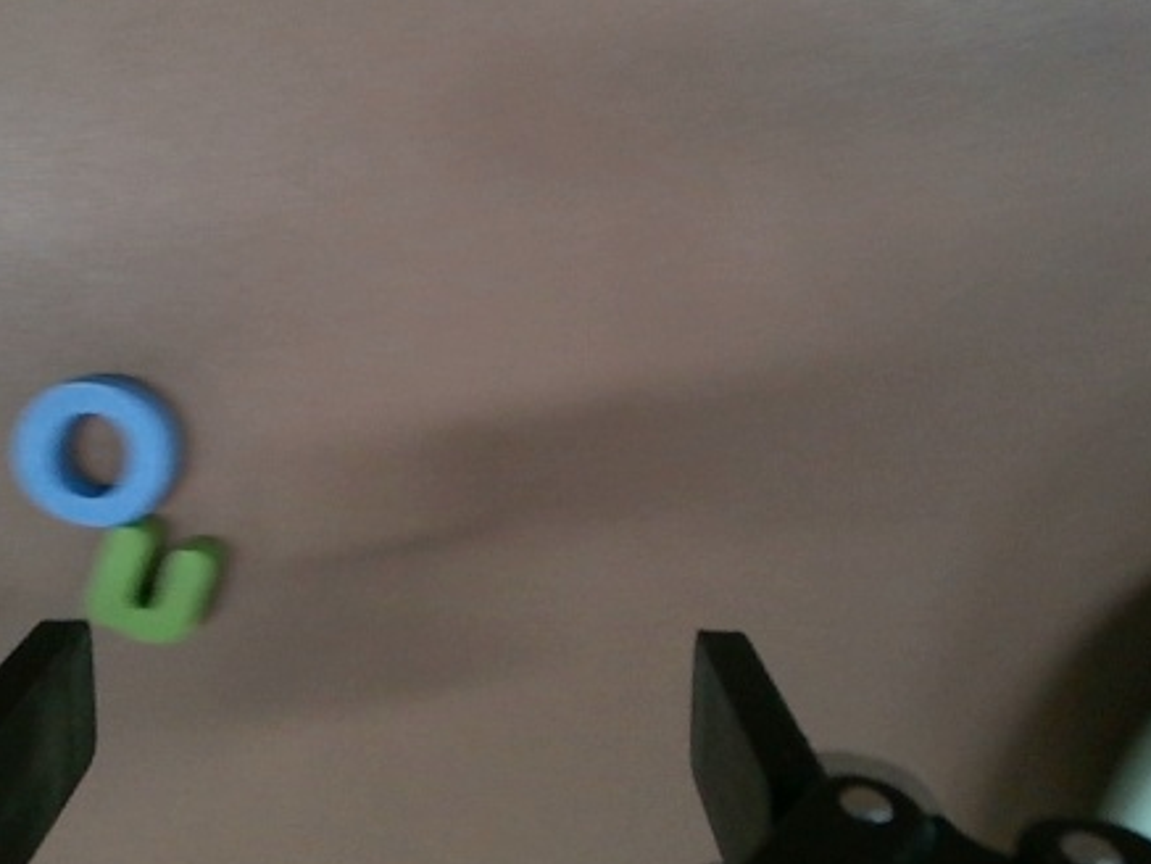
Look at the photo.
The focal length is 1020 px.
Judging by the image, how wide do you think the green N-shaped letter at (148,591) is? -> 27mm.
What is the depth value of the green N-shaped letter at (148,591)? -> 229mm.
